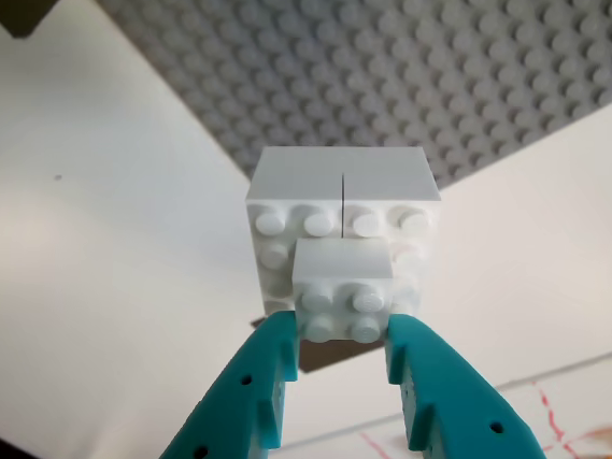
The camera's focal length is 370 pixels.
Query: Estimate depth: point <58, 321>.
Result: 0.192 metres
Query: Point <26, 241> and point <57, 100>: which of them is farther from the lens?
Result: Point <26, 241>
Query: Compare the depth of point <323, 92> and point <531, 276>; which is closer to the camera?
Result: Point <323, 92>
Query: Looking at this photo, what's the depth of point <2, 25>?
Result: 0.112 metres
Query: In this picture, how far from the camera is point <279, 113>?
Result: 0.124 metres
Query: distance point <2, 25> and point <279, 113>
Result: 0.084 metres
